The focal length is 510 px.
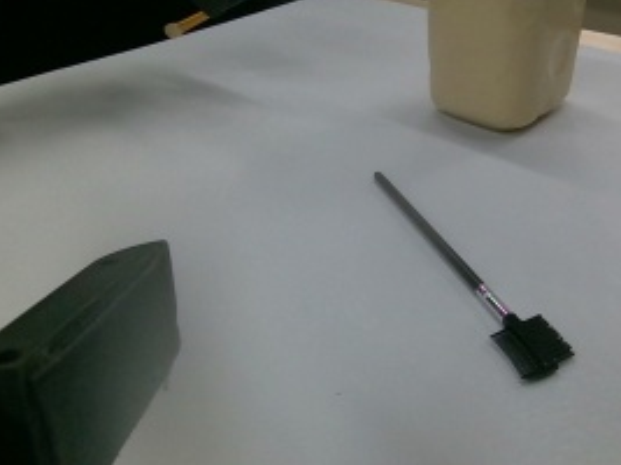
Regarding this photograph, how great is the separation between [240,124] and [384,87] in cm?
12.3

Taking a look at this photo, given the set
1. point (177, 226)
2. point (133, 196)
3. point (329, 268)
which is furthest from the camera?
point (133, 196)

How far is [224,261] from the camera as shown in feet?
0.889

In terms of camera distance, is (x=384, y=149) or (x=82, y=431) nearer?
(x=82, y=431)

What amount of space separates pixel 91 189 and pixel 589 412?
315 millimetres

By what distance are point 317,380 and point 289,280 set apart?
62 millimetres

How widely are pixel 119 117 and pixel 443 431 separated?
1.221ft

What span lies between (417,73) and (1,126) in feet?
1.174

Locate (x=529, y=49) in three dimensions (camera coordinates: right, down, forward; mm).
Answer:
(132, -110, 289)

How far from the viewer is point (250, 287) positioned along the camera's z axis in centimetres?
25.3

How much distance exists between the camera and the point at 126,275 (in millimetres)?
77

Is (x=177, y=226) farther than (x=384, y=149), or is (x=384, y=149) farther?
(x=384, y=149)

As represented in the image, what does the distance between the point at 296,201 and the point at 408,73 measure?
0.200 meters

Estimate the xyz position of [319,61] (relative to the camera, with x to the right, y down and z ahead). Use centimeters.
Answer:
(1.0, -16.5, 48.7)

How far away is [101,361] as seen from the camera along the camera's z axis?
68 millimetres

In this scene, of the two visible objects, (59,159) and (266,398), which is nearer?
(266,398)

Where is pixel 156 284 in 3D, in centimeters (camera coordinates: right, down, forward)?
(-2.4, 0.8, 8.2)

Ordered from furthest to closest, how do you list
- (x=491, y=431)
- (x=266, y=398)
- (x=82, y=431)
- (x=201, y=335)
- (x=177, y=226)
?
(x=177, y=226), (x=201, y=335), (x=266, y=398), (x=491, y=431), (x=82, y=431)

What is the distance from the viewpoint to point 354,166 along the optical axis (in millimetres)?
326

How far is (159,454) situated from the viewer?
0.626 feet

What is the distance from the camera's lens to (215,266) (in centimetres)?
27.0

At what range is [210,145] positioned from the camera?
1.238ft

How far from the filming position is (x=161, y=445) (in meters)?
0.194
